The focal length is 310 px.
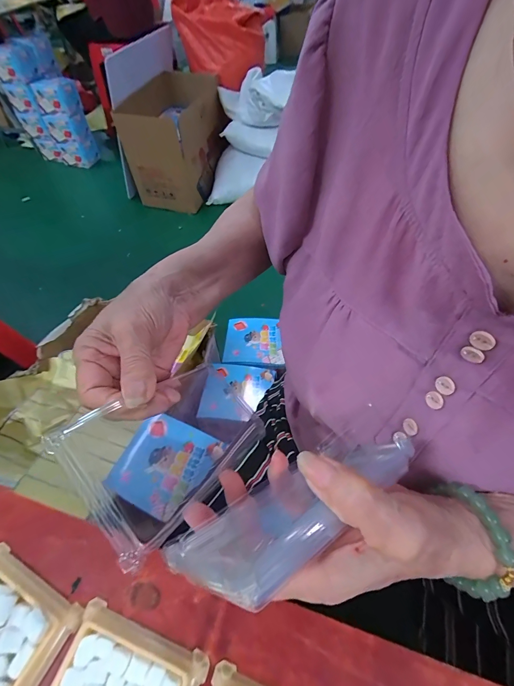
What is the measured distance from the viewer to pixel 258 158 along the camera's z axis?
1.598m

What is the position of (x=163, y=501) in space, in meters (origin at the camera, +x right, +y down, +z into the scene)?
(-0.145, 0.246, 0.488)

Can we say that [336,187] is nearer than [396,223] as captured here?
No

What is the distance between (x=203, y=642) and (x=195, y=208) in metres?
1.751

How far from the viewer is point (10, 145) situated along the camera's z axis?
2.089 metres

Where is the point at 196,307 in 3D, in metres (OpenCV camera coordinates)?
(-0.053, -0.031, 0.278)

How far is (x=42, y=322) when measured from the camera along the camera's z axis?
155.4cm

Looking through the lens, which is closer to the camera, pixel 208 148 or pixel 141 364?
pixel 141 364

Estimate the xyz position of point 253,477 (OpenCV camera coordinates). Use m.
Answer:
(-0.005, 0.175, 0.409)

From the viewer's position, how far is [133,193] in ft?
5.197

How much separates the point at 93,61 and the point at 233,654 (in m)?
2.336

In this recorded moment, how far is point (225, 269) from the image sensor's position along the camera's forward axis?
12.05 inches

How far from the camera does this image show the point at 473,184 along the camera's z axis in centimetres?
15.3

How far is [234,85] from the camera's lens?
1633mm

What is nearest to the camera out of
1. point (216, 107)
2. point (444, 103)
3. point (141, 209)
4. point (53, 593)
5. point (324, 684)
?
point (444, 103)

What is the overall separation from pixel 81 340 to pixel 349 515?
19.8 centimetres

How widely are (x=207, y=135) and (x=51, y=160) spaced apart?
107.6cm

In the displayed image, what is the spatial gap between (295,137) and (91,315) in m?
0.820

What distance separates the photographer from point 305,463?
15.6cm

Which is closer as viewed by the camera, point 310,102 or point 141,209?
point 310,102

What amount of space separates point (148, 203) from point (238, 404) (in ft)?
4.388

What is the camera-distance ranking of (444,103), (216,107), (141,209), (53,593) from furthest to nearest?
(141,209), (216,107), (53,593), (444,103)

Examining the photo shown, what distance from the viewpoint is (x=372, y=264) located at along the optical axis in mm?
211
